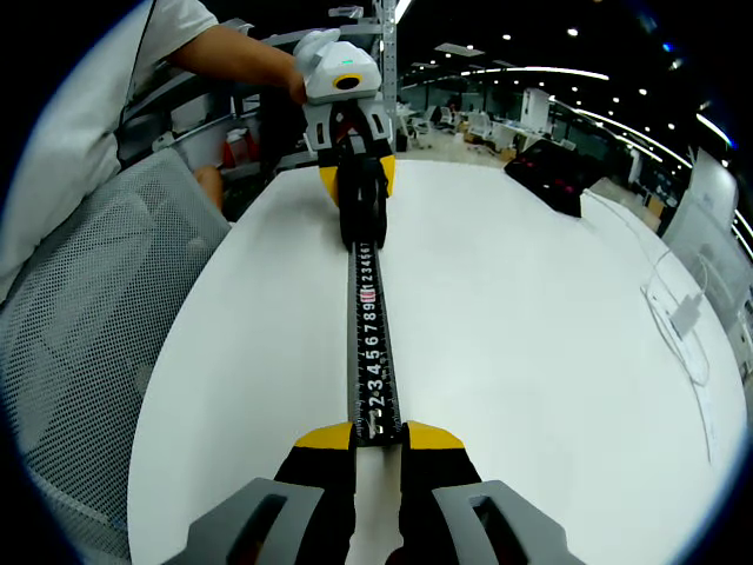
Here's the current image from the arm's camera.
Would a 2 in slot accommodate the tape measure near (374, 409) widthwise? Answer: yes
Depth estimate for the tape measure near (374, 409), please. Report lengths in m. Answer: 0.121 m
